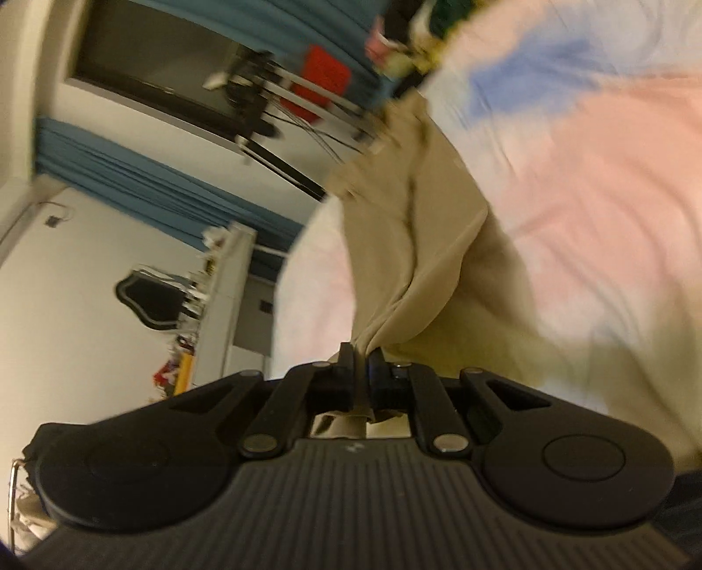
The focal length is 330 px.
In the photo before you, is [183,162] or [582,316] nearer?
[582,316]

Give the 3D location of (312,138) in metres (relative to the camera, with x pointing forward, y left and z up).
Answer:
(1.670, 0.247, 0.748)

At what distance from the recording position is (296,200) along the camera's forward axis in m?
2.016

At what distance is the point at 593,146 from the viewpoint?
25.9 cm

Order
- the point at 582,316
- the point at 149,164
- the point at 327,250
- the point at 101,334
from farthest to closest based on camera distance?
1. the point at 149,164
2. the point at 101,334
3. the point at 327,250
4. the point at 582,316

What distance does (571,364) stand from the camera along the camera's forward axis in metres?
0.219

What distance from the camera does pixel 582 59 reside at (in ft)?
0.909

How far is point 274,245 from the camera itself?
2112mm

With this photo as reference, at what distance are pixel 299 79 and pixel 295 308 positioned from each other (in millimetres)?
910

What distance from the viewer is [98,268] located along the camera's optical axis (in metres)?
1.474

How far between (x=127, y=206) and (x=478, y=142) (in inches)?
84.59

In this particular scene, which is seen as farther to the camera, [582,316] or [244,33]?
[244,33]

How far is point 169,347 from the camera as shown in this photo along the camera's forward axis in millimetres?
1561

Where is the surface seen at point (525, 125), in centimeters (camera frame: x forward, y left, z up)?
(35.0, -21.9, 19.3)

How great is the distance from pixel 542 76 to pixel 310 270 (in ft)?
2.017

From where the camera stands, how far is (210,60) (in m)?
1.373

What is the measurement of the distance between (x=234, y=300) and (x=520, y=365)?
153.0 centimetres
